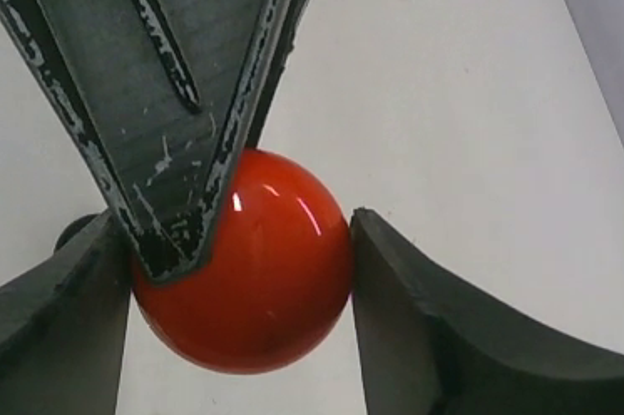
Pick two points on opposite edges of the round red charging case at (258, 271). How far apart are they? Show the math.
True size ≈ 4.7 cm
Edges: (179, 355), (330, 196)
Apparent size = √((330 − 179)² + (355 − 196)²) = 219 px
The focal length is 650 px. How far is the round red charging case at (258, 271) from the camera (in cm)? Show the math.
Distance = focal length × true size ÷ apparent size = 650 × 4.7 ÷ 219 = 13.9 cm
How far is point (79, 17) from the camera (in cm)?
12.4
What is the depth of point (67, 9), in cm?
12.4
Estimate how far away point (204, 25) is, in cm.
12.4
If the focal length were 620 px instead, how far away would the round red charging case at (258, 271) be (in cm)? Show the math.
Distance = focal length × true size ÷ apparent size = 620 × 4.7 ÷ 219 = 13.3 cm
